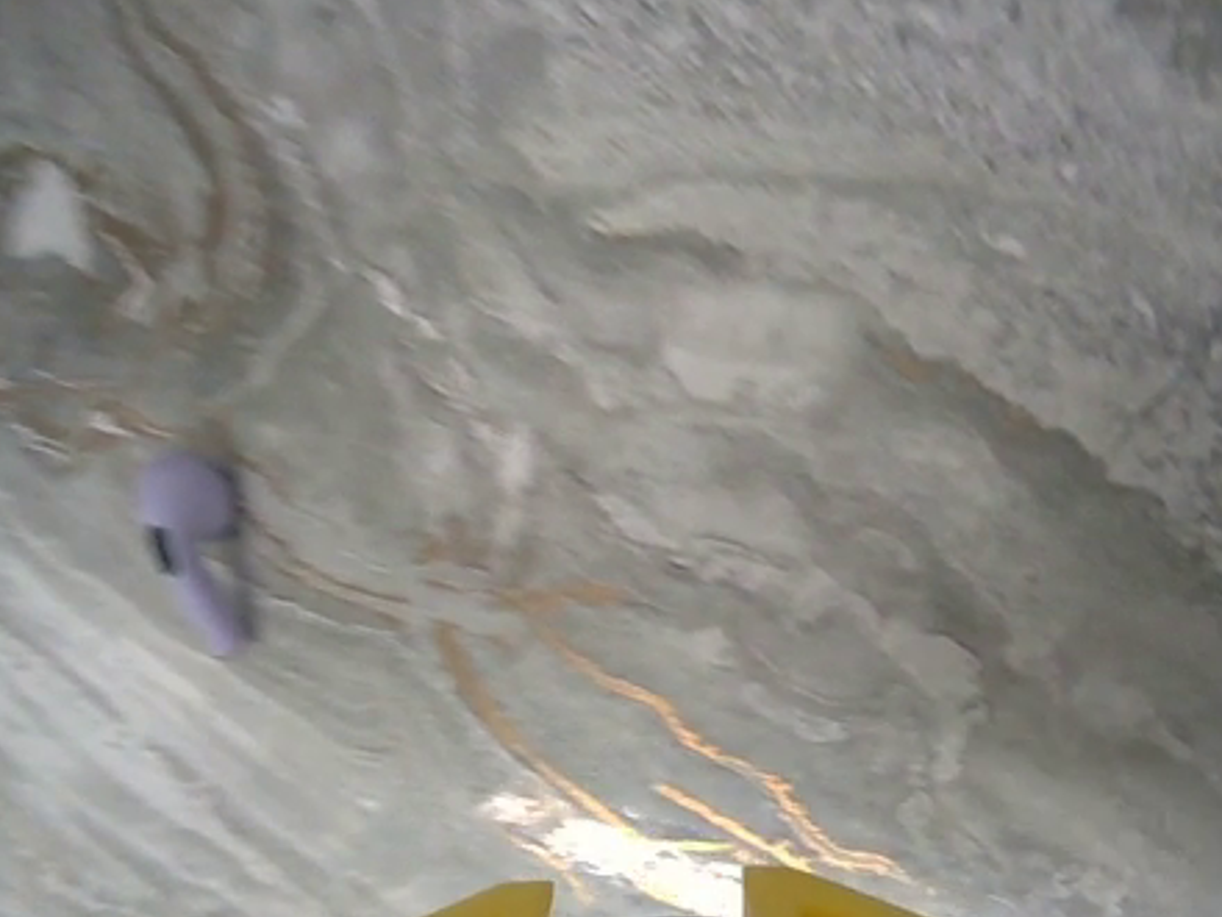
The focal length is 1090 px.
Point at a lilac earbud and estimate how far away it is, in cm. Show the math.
Location: (193, 504)
Endpoints: (186, 453), (198, 625)
Apparent size = √((198 − 186)² + (625 − 453)²) = 172 px
Physical size ≈ 2.7 cm
Distance from the camera = focal length × physical size / apparent size = 1090 × 2.7 / 172 = 17.1 cm
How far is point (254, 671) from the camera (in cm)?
17.5
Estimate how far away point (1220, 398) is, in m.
0.11
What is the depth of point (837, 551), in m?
0.13
